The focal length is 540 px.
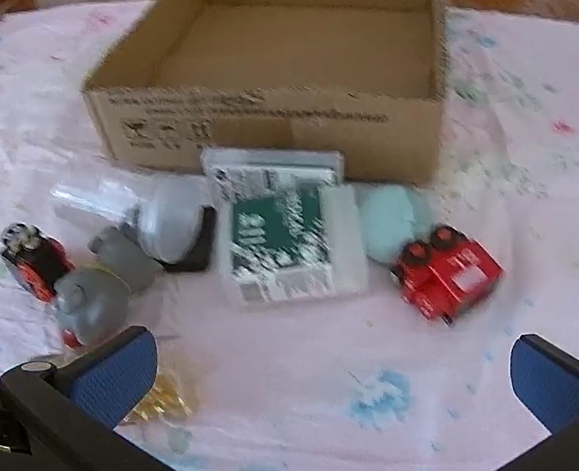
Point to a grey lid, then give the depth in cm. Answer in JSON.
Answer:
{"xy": [154, 211], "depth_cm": 31.8}

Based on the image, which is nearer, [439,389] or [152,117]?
[439,389]

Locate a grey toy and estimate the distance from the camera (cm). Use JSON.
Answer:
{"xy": [95, 299], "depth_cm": 29.2}

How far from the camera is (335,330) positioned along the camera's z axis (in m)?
0.32

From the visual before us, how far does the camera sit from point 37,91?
50.3cm

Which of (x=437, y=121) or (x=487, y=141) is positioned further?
(x=487, y=141)

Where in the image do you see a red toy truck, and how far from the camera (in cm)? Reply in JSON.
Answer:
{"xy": [446, 273], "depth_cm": 30.6}

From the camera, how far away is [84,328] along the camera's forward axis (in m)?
0.29

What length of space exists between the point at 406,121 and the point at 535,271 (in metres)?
0.13

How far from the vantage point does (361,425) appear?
0.930ft

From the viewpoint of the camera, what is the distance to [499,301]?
0.32 metres

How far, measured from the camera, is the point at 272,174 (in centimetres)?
34.7

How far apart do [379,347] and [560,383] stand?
21.2 centimetres

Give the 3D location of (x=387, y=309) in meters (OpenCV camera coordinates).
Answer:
(0.058, 0.045, 0.326)

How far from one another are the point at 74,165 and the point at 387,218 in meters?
0.26

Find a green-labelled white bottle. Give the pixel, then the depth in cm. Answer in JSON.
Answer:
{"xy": [291, 244], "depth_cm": 31.1}

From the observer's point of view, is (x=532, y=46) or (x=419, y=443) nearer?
(x=419, y=443)

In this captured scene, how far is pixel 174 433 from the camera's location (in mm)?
288

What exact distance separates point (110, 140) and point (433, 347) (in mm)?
273

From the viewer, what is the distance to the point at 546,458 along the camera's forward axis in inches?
2.45

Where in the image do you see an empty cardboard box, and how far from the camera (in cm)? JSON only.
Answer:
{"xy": [272, 129], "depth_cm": 36.3}

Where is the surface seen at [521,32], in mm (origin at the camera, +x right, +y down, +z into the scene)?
(239, -210, 507)
